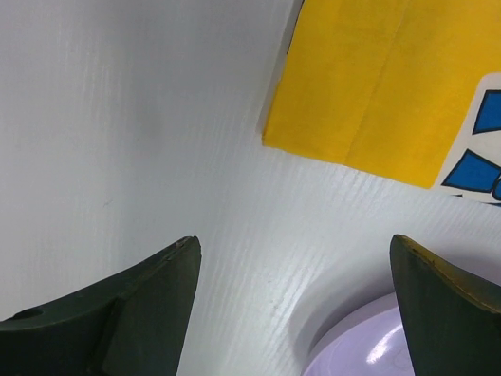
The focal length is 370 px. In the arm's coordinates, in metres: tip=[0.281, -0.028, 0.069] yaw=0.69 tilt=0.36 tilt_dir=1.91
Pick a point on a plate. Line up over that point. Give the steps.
Plate: pixel (381, 367)
Spot straight below the gripper: (281, 181)
Offset right in the picture ≈ 0.076 m
Offset up in the picture ≈ -0.178 m
Picture right, in the arm's axes = (cos(yaw), sin(yaw)) = (cos(0.69), sin(0.69)) = (0.771, 0.637)
Picture up, in the arm's axes = (-sin(yaw), cos(yaw)) = (-0.637, 0.771)
Move = offset right × picture right + offset up × picture up = 0.076 × (0.771, 0.637) + (-0.178) × (-0.637, 0.771) = (0.172, -0.089) m
New position = tip + move = (0.281, -0.028) + (0.172, -0.089) = (0.453, -0.117) m
Distance to move = √(0.172² + (-0.089)²) = 0.194 m
Lined up before the move (within 0.02 m)? 0.194 ≥ 0.02, so no
